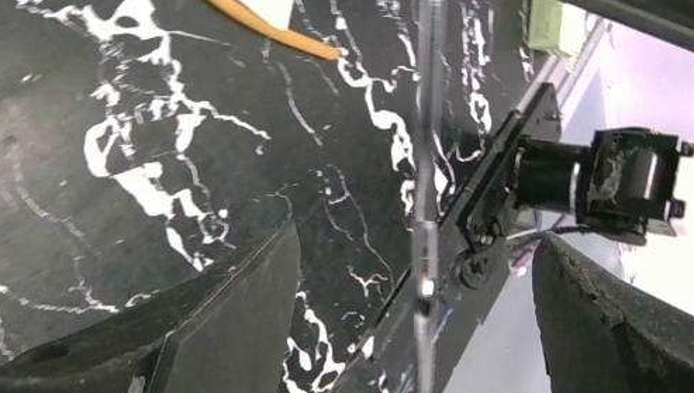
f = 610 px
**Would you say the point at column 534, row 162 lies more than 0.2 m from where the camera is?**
yes

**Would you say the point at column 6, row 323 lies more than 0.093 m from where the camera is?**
yes

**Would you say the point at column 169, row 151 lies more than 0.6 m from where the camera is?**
no

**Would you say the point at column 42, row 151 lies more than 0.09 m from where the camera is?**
yes

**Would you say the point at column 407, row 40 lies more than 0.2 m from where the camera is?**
yes

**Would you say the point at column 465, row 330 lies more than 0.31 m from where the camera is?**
yes

